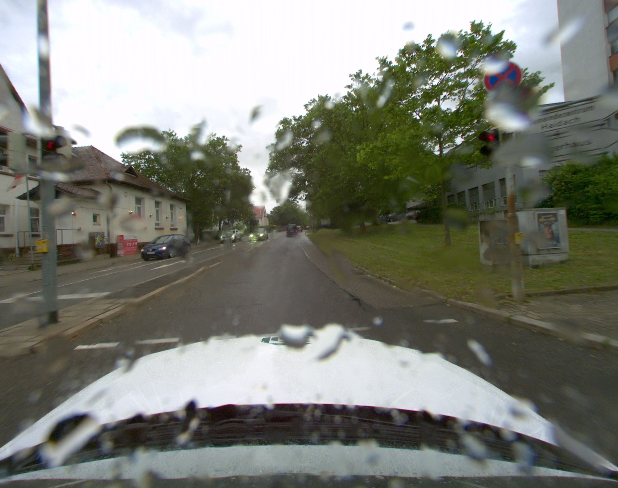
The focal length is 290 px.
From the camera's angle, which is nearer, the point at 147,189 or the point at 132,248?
the point at 132,248

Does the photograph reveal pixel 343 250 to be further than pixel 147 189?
No

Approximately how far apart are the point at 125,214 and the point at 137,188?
236 centimetres

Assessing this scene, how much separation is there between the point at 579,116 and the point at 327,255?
11.0 meters

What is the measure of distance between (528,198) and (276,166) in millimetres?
19446

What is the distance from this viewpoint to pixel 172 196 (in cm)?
2741

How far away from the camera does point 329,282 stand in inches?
319

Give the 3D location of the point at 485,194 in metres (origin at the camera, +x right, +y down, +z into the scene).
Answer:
(16.41, -4.66, 29.34)

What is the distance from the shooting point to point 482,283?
6434mm

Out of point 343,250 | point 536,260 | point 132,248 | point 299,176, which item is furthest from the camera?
point 299,176

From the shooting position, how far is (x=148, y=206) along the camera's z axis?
2367cm

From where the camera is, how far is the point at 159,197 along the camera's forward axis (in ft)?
84.3

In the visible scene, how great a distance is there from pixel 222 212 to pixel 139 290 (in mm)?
37996

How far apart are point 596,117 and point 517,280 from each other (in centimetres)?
272

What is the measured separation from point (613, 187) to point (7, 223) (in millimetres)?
33358

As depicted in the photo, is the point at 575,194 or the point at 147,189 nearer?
the point at 575,194

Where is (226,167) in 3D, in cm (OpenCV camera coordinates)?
(-1029, -923, 3468)

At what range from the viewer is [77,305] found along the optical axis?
531cm

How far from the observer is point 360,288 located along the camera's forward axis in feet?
24.2

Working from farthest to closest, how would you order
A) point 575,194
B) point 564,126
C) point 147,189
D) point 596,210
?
point 147,189 → point 575,194 → point 596,210 → point 564,126

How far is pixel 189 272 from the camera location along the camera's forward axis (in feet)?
30.3

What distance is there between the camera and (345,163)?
66.8 feet

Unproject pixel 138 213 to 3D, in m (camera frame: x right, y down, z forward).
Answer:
(-14.32, -2.49, 23.17)
